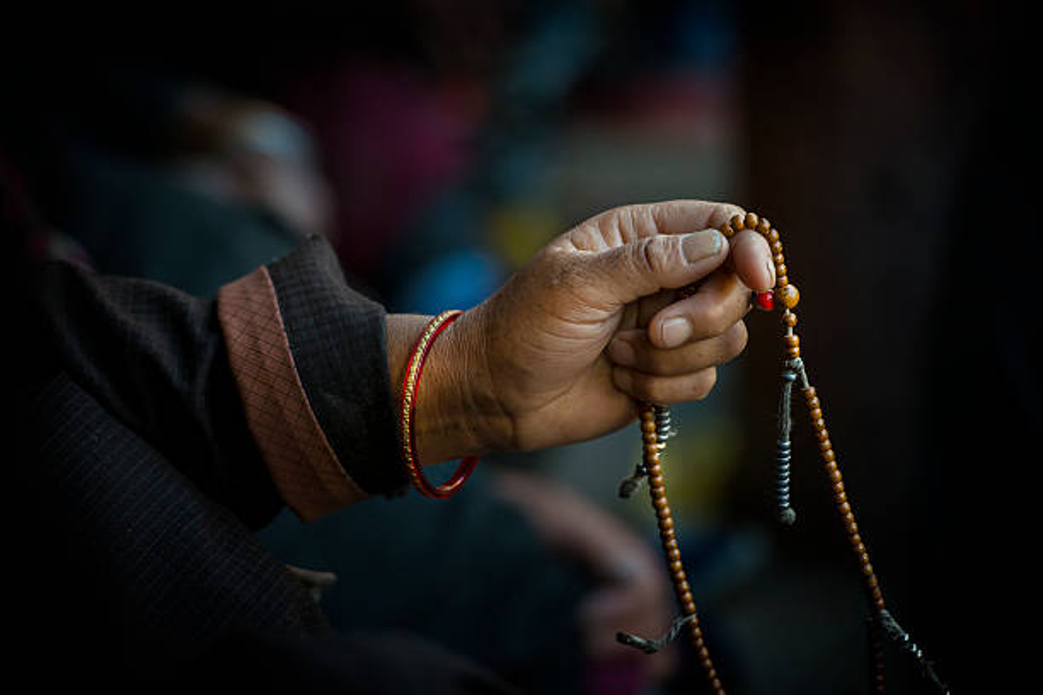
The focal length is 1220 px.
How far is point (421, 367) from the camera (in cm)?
48.2
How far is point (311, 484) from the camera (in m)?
0.496
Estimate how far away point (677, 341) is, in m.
0.458
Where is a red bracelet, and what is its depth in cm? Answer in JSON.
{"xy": [411, 411], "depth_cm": 48.0}
